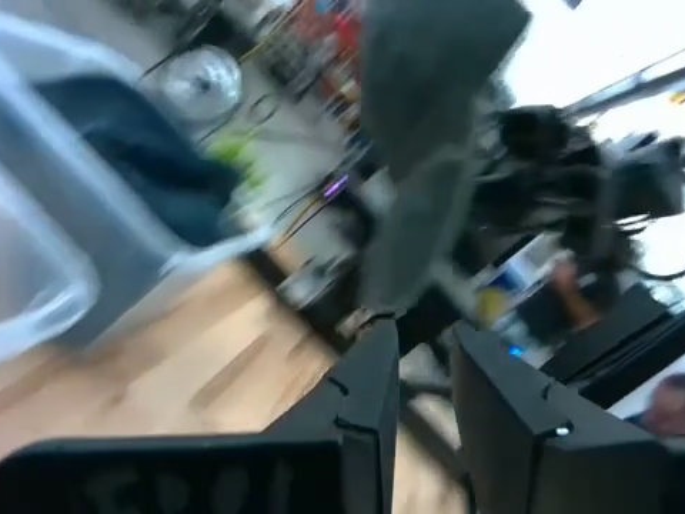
The distance between the lens and pixel (72, 214) is 362 mm.
Of pixel (60, 280) and pixel (6, 89), the one with the larger depth is pixel (6, 89).
Of pixel (227, 321) and pixel (337, 456), the more distant from the viewpoint is pixel (227, 321).
Pixel (517, 417) appears at a camera distance of 63 mm.
Pixel (194, 303) sits 596 mm from the camera.
